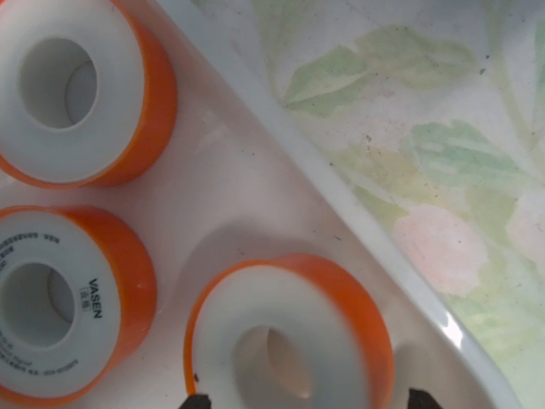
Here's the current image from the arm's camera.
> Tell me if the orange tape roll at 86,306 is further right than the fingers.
No.
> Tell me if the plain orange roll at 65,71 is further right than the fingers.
No.
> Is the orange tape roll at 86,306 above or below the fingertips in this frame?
Above.
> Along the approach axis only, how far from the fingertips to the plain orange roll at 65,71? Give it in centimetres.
8.1
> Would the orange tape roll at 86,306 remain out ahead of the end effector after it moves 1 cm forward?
Yes.
